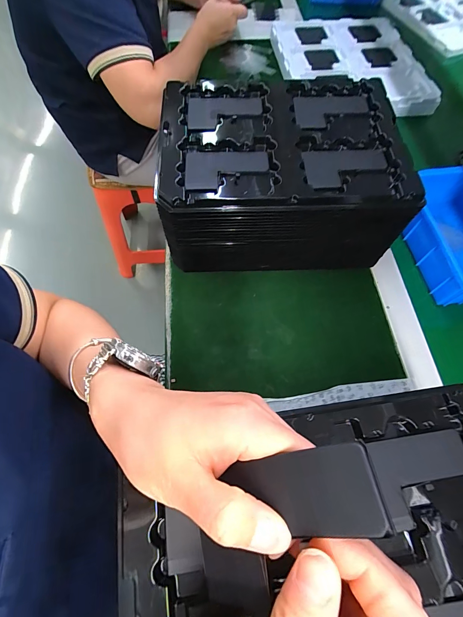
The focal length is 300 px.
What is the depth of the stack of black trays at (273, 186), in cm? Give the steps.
Edge pixels: (154, 190), (424, 190)
Physical size ~ 37.2 cm
Size in pixels = 424 - 154 = 270 px
Distance = focal length * physical size / size in pixels = 300 * 37.2 / 270 = 41.3 cm
